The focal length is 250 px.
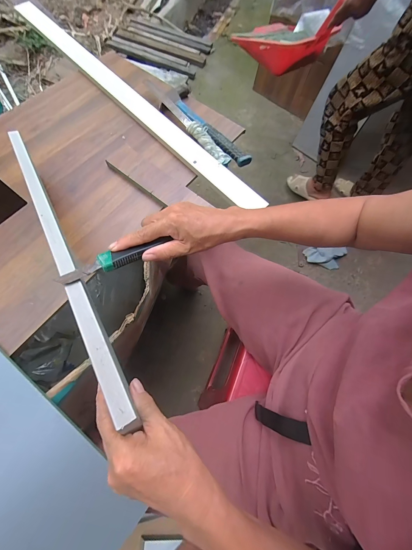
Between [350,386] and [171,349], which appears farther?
[171,349]

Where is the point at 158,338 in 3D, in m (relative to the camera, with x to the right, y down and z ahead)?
(-0.165, 0.217, 0.912)

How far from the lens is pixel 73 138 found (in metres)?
0.574

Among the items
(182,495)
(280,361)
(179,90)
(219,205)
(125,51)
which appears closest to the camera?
(182,495)

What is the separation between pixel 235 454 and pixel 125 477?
0.238m

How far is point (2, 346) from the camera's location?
42.4cm

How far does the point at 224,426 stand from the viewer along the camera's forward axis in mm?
431

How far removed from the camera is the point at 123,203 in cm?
50.6

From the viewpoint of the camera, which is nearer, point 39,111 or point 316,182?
point 39,111

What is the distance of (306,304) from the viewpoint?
45.3 centimetres

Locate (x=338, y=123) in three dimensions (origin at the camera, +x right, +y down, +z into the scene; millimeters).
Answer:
(490, -564, 880)

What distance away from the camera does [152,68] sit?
5.076ft

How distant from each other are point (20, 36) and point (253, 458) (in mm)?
2585

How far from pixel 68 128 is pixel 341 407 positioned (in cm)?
74.3

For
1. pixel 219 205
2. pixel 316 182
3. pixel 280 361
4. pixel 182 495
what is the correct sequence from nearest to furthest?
pixel 182 495, pixel 280 361, pixel 219 205, pixel 316 182

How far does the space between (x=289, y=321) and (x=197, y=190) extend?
0.325 meters

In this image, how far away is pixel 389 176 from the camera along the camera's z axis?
104.6 centimetres

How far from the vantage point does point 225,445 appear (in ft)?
1.350

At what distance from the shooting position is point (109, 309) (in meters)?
0.764

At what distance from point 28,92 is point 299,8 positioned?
1.682 metres

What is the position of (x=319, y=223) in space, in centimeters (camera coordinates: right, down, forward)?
(15.8, -7.3, 34.0)

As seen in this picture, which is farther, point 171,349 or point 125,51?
point 125,51

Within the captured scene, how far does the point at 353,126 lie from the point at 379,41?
62.0cm
